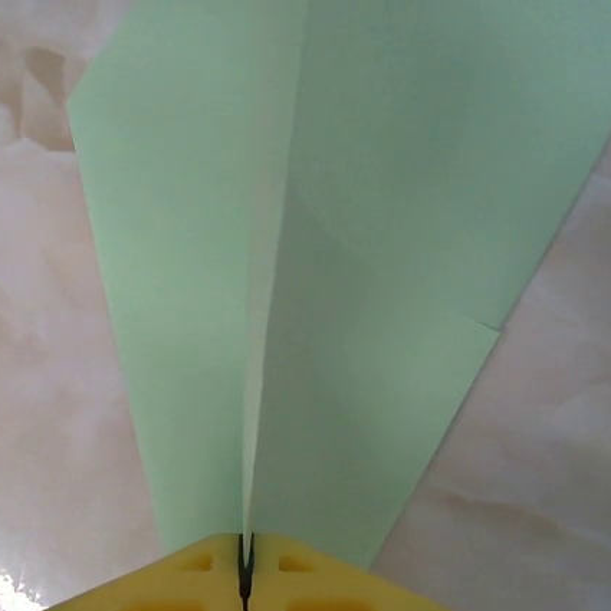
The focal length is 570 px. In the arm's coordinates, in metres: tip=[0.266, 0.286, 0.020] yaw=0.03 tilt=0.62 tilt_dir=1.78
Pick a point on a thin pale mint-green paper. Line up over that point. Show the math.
Thin pale mint-green paper: at (181, 108)
Going straight down, the gripper lands at: (255, 552)
Error right in the picture ≈ -0.014 m
Error up in the picture ≈ 0.088 m
Picture right, in the arm's axes = (cos(yaw), sin(yaw)) = (cos(0.03), sin(0.03)) = (1.000, 0.030)
Picture up, in the arm's axes = (-sin(yaw), cos(yaw)) = (-0.030, 1.000)
Move = error right * picture right + error up * picture up = -0.014 * (1.000, 0.030) + 0.088 * (-0.030, 1.000) = (-0.017, 0.088) m
New position = tip + move = (0.266, 0.286) + (-0.017, 0.088) = (0.249, 0.374) m
Length of the move = sqrt((-0.017)^2 + 0.088^2) = 0.090 m
Lined up to begin with (within 0.02 m)? 0.090 >= 0.02, so no
